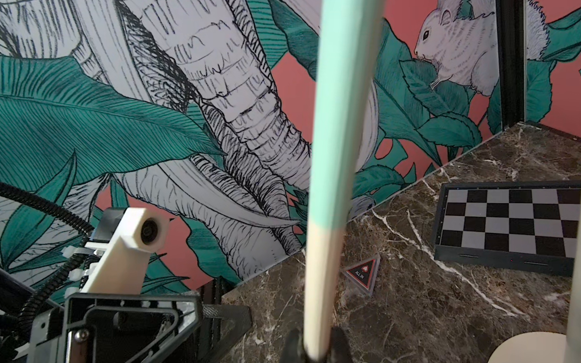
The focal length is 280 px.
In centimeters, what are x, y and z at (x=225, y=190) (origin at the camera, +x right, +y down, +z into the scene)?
(-12.0, 1.7, 53.4)

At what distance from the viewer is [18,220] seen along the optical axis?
0.49 meters

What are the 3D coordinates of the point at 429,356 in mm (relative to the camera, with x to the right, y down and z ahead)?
(173, 202, 329)

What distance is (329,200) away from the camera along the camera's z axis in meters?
0.06

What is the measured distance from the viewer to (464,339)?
1.060 ft

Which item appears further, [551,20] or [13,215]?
[13,215]

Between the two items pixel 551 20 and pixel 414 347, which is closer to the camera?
pixel 414 347

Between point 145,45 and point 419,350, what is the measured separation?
20.89 inches

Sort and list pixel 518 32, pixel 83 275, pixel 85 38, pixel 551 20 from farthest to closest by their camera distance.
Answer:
pixel 518 32
pixel 551 20
pixel 85 38
pixel 83 275

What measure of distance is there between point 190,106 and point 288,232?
30.5 cm

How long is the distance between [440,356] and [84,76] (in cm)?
58.7

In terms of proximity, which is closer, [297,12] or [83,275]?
[83,275]

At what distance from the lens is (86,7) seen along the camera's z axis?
378 mm

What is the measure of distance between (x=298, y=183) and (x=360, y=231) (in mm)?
149

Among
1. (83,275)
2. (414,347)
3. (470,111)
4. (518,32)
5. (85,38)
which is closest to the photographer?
(83,275)

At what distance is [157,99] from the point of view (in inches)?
17.40

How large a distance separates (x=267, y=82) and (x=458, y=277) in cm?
40.2

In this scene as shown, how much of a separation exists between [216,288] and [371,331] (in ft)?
1.16

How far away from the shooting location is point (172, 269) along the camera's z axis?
0.60 meters

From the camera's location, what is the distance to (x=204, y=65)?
1.415 ft

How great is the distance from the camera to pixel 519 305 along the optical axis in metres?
0.32

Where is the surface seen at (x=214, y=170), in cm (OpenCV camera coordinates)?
(-13.4, -1.8, 51.2)

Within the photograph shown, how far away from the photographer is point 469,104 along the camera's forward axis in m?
0.55
